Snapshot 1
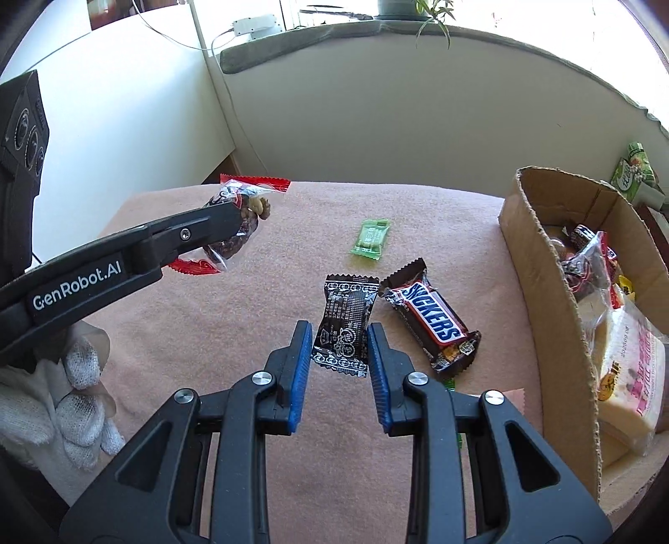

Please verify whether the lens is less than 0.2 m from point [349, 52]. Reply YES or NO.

NO

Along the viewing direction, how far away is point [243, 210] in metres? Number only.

0.134

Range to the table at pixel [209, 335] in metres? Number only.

0.184

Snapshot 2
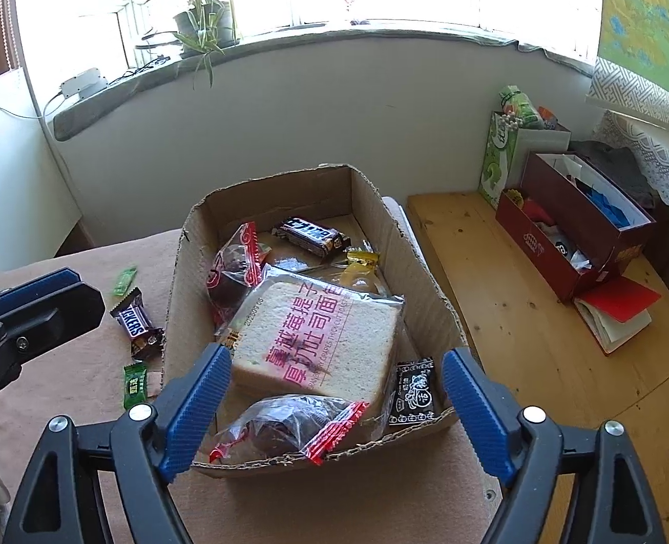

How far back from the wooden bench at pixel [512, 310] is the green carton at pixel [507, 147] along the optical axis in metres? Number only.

0.092

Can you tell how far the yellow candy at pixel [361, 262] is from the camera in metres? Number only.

0.278

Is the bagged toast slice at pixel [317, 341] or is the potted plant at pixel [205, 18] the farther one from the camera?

potted plant

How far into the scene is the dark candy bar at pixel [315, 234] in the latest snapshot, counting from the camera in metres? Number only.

0.290

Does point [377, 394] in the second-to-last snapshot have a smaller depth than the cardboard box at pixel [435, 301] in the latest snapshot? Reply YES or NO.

YES

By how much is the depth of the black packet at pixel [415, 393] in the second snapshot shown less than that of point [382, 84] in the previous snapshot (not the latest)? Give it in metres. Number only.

0.287

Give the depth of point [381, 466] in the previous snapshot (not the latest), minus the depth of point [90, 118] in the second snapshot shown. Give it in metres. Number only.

-0.423

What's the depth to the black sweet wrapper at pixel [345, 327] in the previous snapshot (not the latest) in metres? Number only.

0.118

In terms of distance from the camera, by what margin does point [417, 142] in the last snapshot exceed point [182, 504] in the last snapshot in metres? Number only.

0.557

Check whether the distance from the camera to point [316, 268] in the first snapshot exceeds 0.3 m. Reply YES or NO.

NO

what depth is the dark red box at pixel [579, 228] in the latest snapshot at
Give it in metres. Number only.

0.500

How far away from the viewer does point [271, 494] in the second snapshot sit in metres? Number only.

0.161

